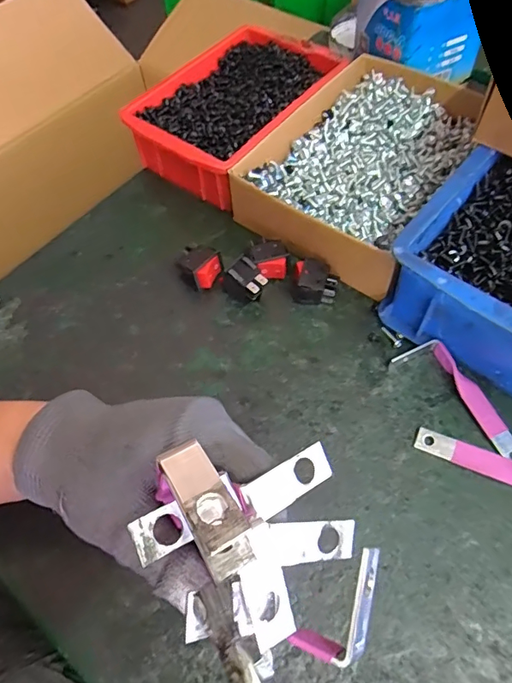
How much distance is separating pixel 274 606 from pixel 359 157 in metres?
0.396

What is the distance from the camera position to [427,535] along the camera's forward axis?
30.6 cm

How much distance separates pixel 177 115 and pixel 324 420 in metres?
0.313

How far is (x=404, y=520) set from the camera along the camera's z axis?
31.0 cm

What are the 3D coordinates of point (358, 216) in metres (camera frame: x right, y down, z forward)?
(0.086, -0.106, 0.409)

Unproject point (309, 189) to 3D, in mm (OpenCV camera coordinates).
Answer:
(47, -135, 430)

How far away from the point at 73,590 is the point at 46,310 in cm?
21.6

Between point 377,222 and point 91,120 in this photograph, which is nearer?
point 377,222

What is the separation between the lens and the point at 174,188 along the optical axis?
1.567 feet

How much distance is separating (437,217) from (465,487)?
18.2cm

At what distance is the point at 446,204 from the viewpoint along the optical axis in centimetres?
33.6

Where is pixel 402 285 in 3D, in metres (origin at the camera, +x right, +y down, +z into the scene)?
(0.104, -0.040, 0.343)

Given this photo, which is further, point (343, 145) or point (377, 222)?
point (343, 145)

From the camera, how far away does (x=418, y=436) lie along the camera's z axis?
1.099 ft

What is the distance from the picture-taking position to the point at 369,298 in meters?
0.396

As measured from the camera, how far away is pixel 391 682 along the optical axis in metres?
0.268

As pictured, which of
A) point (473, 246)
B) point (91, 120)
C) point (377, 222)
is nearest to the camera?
point (473, 246)

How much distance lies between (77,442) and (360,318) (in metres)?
0.247

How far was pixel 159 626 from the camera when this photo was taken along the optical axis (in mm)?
284

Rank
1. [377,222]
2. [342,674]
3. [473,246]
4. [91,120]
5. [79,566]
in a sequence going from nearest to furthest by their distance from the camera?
[342,674] < [79,566] < [473,246] < [377,222] < [91,120]

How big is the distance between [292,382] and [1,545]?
222mm

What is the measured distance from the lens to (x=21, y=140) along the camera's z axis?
0.709 m

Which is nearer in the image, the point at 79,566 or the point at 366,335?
the point at 79,566
